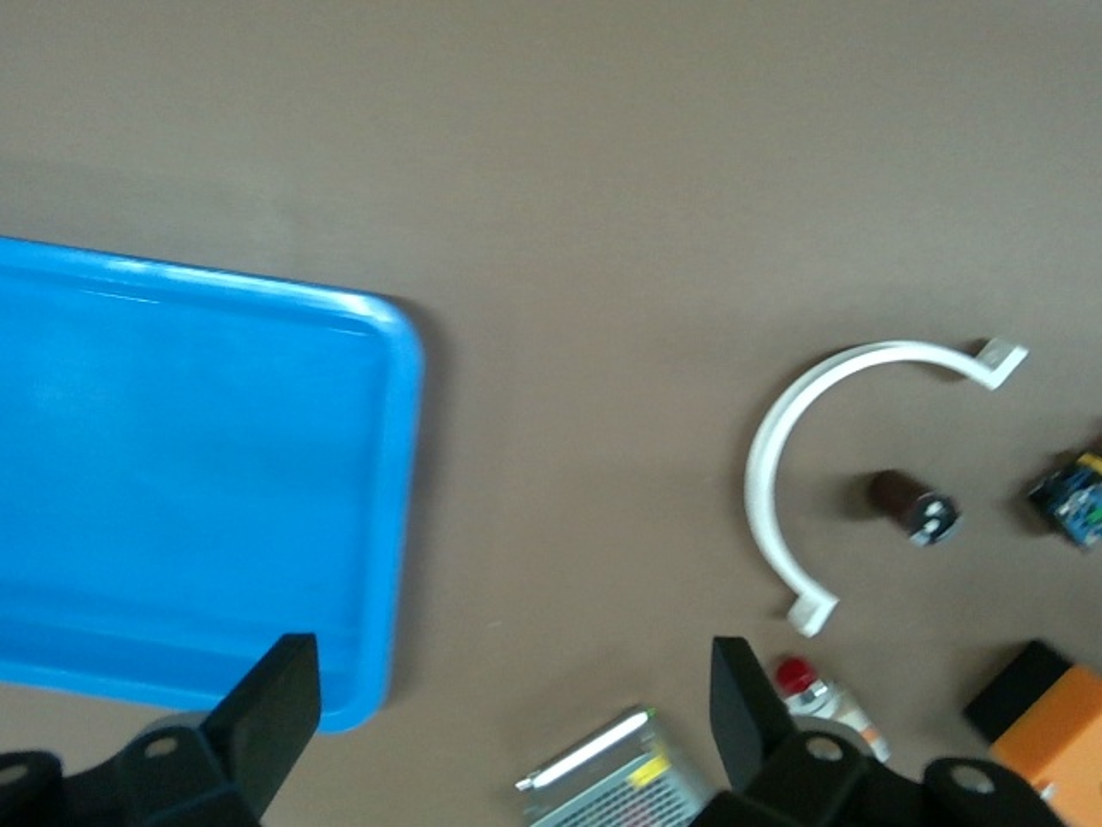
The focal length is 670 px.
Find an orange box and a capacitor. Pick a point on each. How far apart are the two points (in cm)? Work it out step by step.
Orange box: at (1051, 733), depth ~ 37.2 cm
Capacitor: at (911, 503), depth ~ 34.9 cm
Offset in the image plane ~ 16.0 cm
Depth offset = 37.2 - 34.9 = 2.3 cm
Straight-line distance = sqrt(offset in the image plane**2 + depth offset**2) = sqrt(16.0**2 + 2.3**2) = 16.2 cm
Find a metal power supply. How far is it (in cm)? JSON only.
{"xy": [612, 784], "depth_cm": 39.5}
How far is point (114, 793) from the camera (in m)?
0.098
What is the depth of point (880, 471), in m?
0.392
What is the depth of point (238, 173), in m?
0.366
